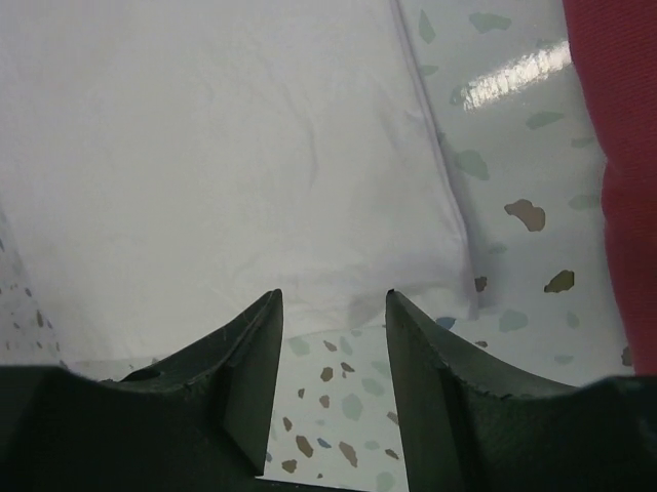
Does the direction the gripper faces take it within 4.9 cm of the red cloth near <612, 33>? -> No.
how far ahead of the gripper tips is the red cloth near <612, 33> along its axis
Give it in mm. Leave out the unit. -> 68
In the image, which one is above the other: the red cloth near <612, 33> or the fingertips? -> The red cloth near <612, 33>.
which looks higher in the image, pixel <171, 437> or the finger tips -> The finger tips.
